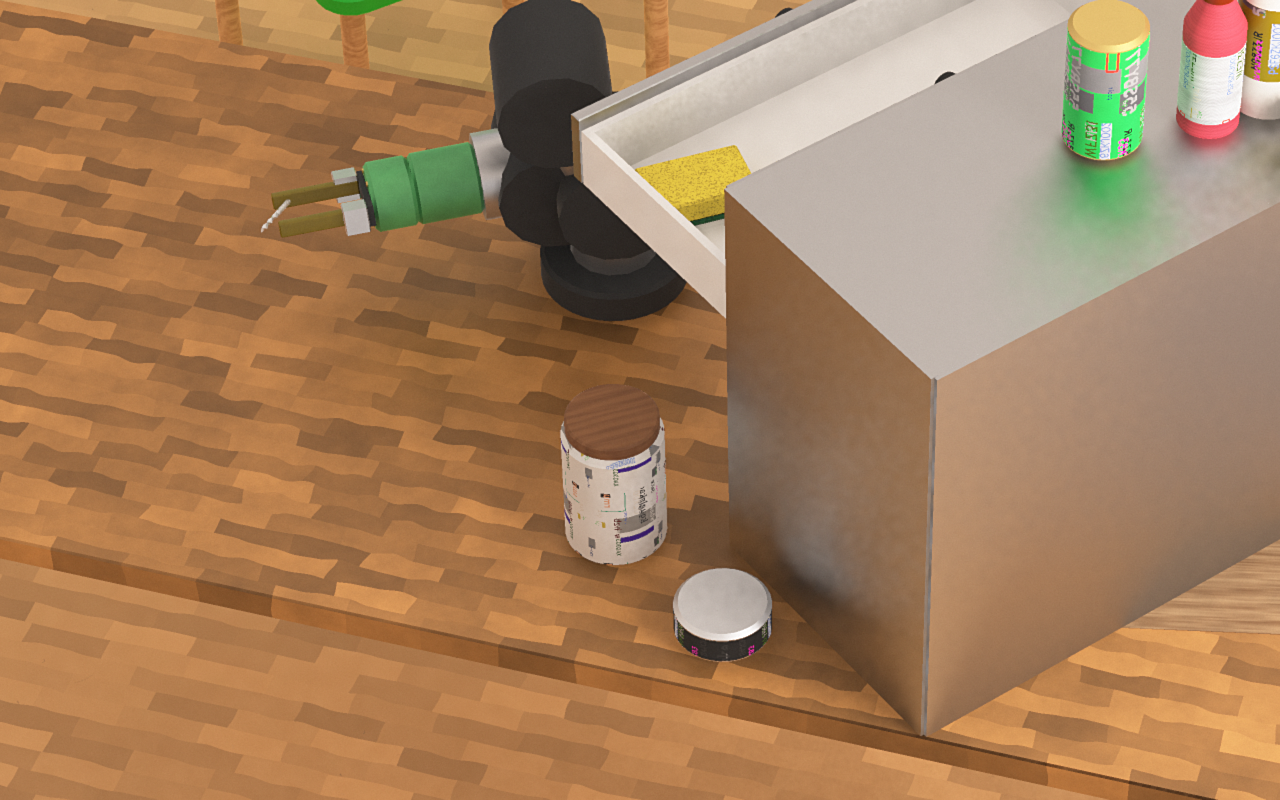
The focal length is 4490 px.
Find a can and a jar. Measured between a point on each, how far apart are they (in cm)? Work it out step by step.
Can: pixel (1105, 79), depth ≈ 359.4 cm
Jar: pixel (614, 474), depth ≈ 383.9 cm
Offset across the image ≈ 50.9 cm
Depth offset = 383.9 − 359.4 = 24.5 cm
Straight-line distance = √(offset across the image² + depth offset²) = √(50.9² + 24.5²) = 56.5 cm
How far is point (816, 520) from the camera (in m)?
3.77
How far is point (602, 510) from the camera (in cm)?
387.2
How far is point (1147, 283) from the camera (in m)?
3.58
